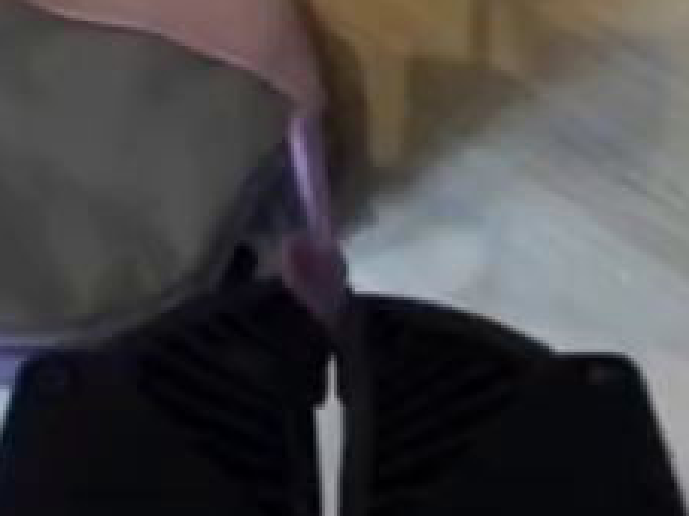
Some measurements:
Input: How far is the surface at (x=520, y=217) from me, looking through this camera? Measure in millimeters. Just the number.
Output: 248
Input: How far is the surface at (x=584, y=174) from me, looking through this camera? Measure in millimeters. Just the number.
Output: 237
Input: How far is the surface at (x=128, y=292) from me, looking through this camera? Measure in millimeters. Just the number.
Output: 218
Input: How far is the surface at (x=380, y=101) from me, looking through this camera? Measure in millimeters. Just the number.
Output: 248
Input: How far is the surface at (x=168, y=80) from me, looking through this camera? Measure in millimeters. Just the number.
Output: 234
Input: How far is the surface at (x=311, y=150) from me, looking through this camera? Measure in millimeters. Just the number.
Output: 227
